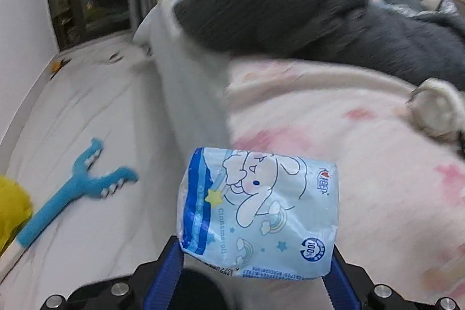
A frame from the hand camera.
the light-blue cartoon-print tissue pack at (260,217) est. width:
7.4 centimetres
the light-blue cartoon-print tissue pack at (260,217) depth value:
10.6 centimetres
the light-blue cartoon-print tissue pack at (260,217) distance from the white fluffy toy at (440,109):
21.9 centimetres
